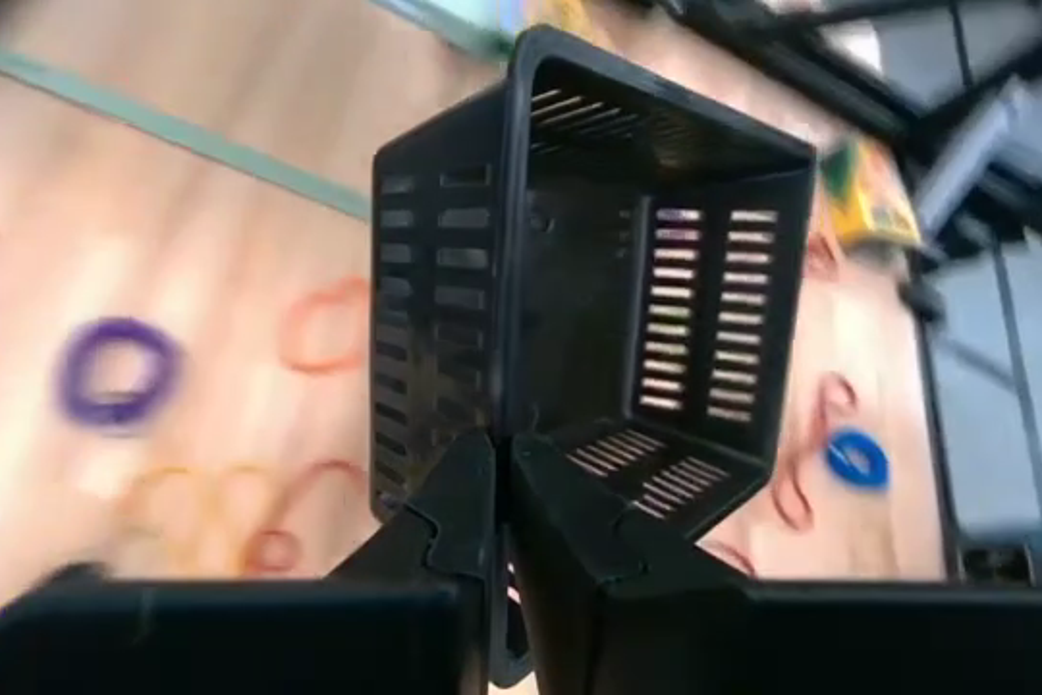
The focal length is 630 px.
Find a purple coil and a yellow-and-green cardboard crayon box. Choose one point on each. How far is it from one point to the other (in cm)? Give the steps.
Purple coil: at (118, 408), depth ≈ 29.0 cm
Yellow-and-green cardboard crayon box: at (859, 180), depth ≈ 55.3 cm
Gap across the image ≈ 55.3 cm
Depth gap = 55.3 - 29.0 = 26.3 cm
Total distance = sqrt(gap across the image^2 + depth gap^2) = sqrt(55.3^2 + 26.3^2) = 61.2 cm
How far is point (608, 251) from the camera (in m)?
0.221
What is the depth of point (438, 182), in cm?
13.2
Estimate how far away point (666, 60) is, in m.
0.542
